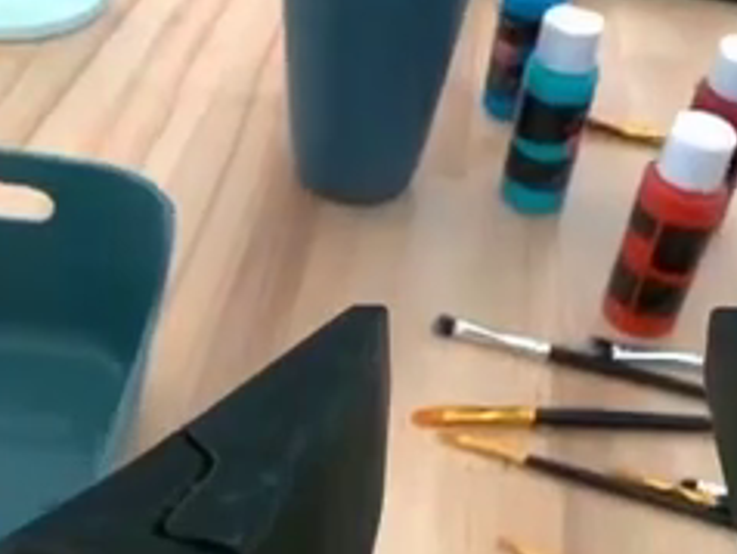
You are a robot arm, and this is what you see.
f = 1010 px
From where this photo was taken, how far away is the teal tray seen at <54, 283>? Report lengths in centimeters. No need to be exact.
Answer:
36
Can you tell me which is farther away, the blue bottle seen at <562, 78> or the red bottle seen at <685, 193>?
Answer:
blue bottle
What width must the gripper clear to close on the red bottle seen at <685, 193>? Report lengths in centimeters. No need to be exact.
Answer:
3
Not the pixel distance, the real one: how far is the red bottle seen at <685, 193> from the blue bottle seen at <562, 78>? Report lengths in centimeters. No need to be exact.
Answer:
9
